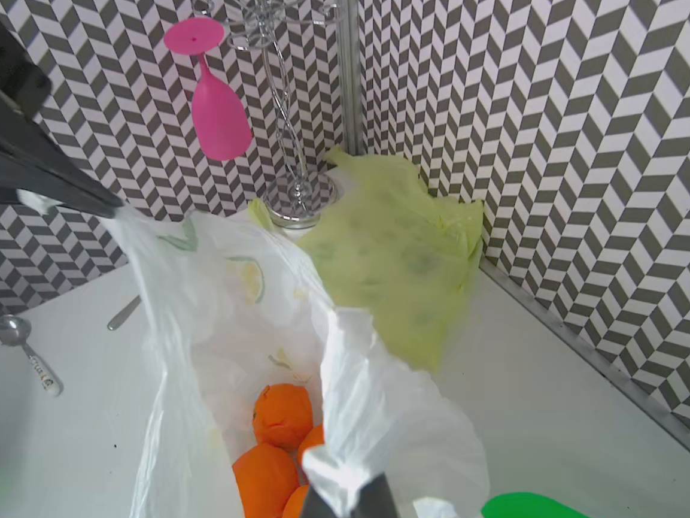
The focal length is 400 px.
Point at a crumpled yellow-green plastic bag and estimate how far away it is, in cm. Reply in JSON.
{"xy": [395, 264], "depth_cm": 62.5}
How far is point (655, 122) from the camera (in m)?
0.354
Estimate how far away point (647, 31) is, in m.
0.334
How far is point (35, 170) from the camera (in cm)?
17.5
